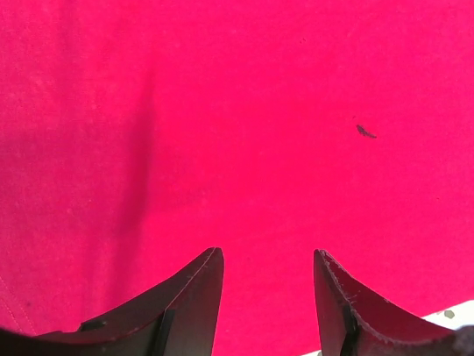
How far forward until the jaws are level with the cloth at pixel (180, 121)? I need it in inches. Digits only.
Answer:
3.9
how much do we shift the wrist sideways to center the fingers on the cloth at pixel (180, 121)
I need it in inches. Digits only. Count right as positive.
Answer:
-2.3
